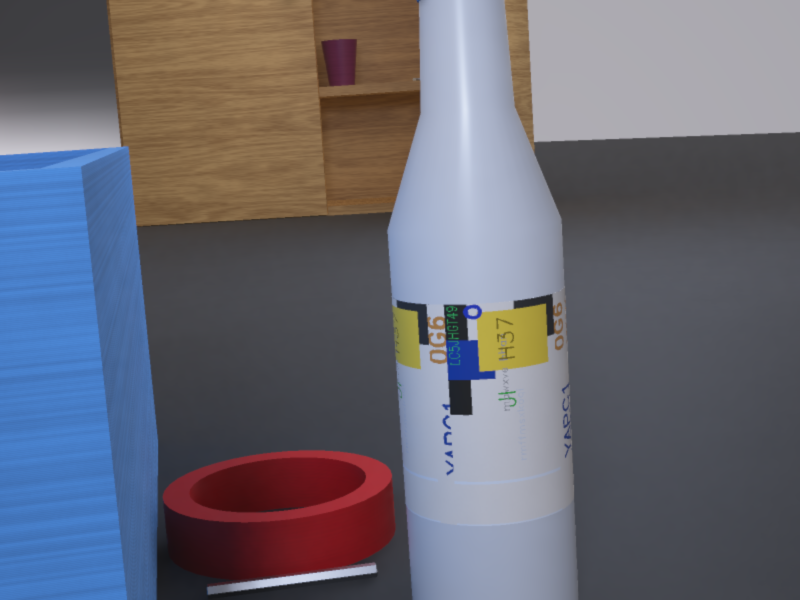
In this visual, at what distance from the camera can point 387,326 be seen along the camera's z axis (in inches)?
39.79

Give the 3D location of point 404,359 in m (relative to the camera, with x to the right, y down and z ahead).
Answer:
(0.002, 0.020, 0.402)

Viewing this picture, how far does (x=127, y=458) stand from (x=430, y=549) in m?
0.115

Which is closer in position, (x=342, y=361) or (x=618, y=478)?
(x=618, y=478)

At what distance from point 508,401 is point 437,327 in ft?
0.110

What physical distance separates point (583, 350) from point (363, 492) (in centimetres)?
40.1

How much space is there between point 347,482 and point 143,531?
0.150m

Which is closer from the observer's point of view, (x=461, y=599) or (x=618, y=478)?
(x=461, y=599)

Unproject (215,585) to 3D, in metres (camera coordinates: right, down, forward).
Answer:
(-0.070, 0.109, 0.450)

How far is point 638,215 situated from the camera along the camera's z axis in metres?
1.842

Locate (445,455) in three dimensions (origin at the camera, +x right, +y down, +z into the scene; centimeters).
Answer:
(1.5, 5.2, 39.4)

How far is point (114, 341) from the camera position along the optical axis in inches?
13.19

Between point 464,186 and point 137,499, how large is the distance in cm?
14.6

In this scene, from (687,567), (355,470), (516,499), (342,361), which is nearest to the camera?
(516,499)

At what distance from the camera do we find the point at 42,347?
0.891 feet

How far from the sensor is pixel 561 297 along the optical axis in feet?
1.310

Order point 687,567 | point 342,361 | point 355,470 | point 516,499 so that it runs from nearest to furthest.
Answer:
point 516,499 → point 687,567 → point 355,470 → point 342,361

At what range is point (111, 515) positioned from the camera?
280mm

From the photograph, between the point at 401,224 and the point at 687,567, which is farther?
the point at 687,567

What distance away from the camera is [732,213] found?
5.826ft

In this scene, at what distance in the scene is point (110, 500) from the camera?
27.9 centimetres

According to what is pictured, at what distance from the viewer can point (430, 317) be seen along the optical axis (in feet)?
1.273
